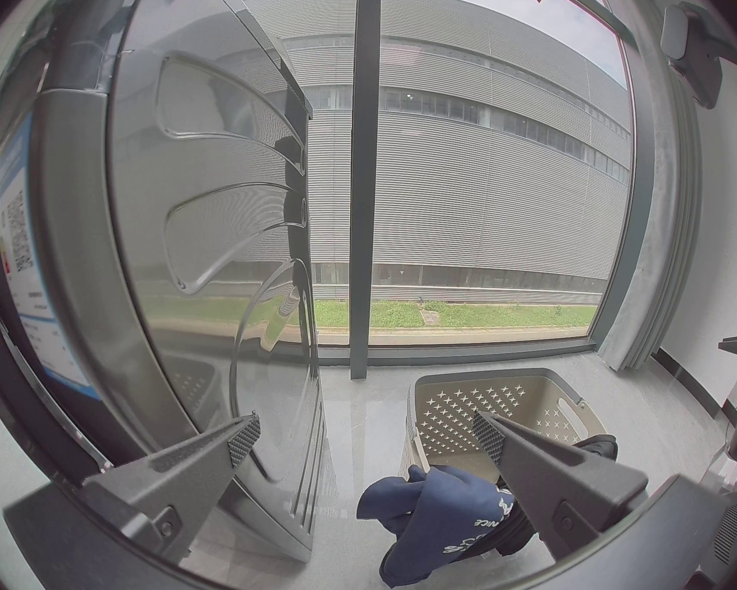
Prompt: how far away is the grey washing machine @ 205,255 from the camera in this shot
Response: about 11.7 centimeters

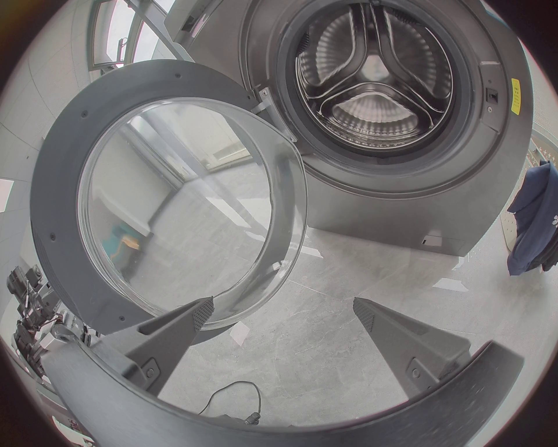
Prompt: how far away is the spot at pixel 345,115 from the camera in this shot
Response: about 43.9 centimeters

